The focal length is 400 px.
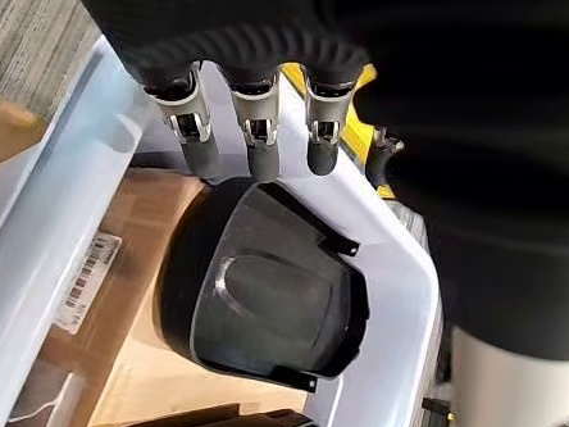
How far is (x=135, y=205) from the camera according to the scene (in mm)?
275

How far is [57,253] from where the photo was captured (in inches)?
5.38

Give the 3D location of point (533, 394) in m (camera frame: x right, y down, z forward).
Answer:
(0.040, 0.029, 0.061)

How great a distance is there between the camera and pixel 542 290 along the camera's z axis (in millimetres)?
55

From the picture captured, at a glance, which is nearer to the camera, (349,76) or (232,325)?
(349,76)

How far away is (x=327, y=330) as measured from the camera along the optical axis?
379 mm

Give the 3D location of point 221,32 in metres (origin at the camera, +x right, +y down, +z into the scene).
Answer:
(-0.012, -0.033, 0.079)

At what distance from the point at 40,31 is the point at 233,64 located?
0.580 meters

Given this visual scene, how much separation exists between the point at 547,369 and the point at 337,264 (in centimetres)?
32.5

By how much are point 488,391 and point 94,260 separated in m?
0.260

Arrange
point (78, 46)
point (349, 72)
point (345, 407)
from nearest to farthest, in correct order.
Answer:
point (349, 72) < point (345, 407) < point (78, 46)

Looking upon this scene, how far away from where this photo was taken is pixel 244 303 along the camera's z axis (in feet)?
0.967

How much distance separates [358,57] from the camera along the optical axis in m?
0.093

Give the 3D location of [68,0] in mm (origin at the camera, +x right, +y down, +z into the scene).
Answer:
(-289, -282, 576)

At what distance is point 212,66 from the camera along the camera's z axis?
20.1cm

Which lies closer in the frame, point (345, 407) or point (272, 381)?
point (272, 381)

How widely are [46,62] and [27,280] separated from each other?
0.518 meters

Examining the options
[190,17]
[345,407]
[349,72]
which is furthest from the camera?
[345,407]

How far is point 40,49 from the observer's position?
21.40 inches

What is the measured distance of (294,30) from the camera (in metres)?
0.075

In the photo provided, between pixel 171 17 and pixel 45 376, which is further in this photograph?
pixel 45 376

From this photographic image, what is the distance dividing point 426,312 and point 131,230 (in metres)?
0.316

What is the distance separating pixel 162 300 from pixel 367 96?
20.3cm
